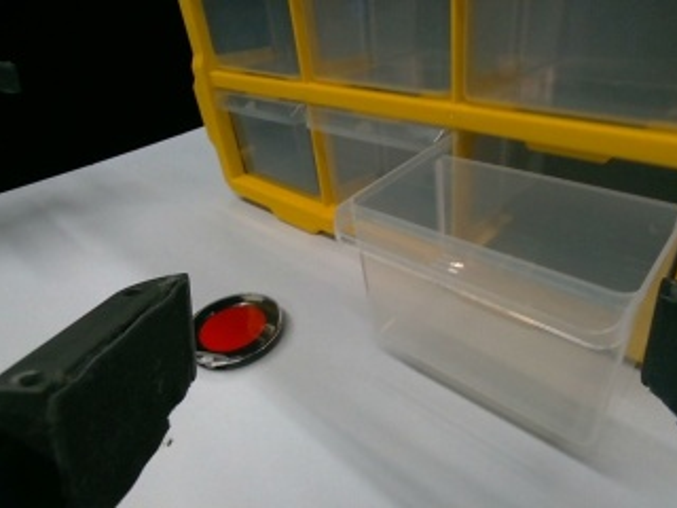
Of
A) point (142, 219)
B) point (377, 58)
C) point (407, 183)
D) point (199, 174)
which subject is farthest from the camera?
point (199, 174)

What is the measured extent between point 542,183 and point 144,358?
18.2cm

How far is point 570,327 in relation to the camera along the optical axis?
0.438 feet

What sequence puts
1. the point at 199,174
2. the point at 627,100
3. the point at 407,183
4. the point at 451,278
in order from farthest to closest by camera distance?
the point at 199,174 > the point at 407,183 > the point at 627,100 > the point at 451,278

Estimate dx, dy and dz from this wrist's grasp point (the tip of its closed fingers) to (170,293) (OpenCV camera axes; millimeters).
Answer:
(-47, 0, -27)

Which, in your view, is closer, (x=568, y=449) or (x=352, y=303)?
(x=568, y=449)

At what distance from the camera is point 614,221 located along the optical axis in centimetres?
18.6

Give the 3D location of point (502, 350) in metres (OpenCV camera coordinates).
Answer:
(0.068, 0.040, 0.187)

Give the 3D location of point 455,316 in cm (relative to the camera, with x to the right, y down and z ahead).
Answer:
(5.0, 2.7, 19.3)

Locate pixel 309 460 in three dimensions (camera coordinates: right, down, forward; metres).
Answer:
(-0.013, 0.095, 0.213)

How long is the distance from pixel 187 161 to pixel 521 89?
0.46 m

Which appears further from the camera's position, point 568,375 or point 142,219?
point 142,219

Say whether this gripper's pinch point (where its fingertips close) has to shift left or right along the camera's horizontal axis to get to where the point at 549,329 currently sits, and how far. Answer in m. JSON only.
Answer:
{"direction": "right", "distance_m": 0.049}

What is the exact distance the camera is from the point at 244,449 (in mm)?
223

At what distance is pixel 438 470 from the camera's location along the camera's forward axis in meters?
0.20

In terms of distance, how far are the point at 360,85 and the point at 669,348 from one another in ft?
0.81

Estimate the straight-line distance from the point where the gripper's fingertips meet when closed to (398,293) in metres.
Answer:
0.10

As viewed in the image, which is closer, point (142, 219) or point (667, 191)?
point (667, 191)

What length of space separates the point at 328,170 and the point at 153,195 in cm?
24.1

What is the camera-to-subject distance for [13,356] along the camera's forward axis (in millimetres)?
309

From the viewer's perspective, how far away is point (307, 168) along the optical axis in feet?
1.21

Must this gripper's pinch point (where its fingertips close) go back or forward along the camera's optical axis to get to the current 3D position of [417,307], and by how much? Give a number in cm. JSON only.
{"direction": "forward", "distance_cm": 9.7}

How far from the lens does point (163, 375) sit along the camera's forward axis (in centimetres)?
8.2

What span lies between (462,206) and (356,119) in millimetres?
96

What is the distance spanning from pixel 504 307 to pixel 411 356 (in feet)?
0.33

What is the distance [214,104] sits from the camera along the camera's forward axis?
16.04 inches

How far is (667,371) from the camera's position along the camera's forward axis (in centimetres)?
7.5
